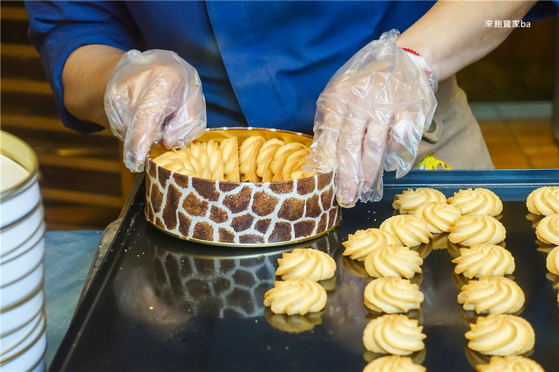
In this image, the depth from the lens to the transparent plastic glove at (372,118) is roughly 82.1 centimeters.
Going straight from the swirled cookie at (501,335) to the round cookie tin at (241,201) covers 23.8 centimeters.
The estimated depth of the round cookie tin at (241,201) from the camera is 75.4 centimeters.
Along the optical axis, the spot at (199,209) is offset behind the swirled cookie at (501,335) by 10.5 centimeters.
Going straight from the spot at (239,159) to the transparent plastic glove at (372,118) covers 13.5 centimeters.
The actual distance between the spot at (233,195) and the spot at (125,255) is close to 11.3 centimeters.
